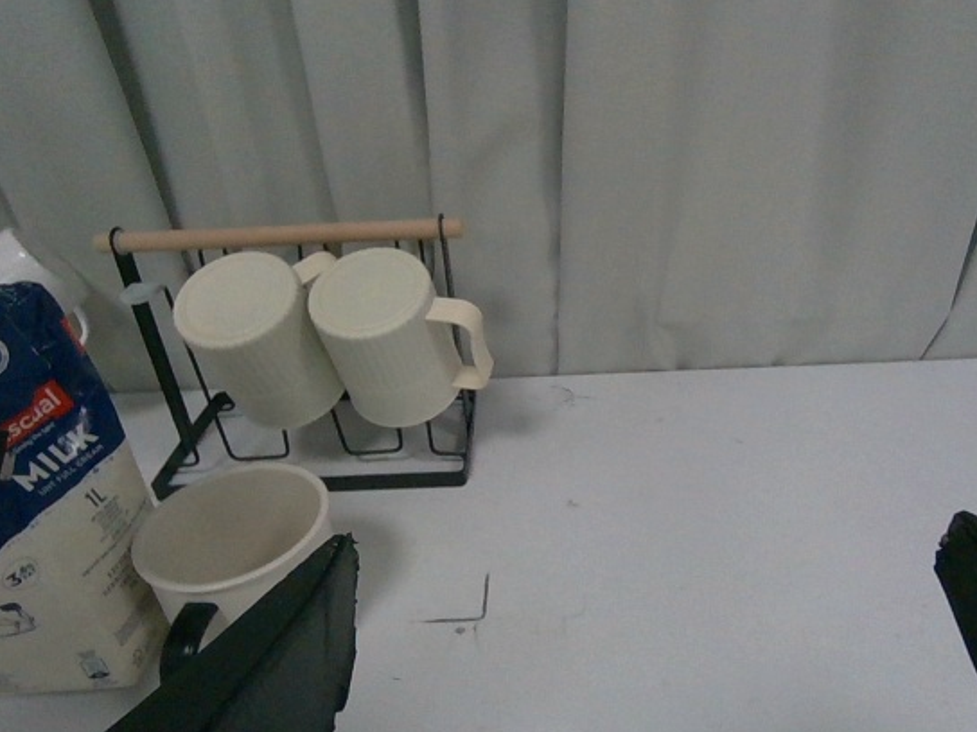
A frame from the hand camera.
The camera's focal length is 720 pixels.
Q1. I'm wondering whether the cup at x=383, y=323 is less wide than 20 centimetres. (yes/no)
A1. yes

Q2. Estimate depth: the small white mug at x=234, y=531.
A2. Somewhere near 0.407 metres.

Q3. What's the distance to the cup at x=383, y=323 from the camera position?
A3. Maybe 0.413 metres.

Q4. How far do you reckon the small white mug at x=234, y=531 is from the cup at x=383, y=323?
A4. Looks like 0.147 metres.

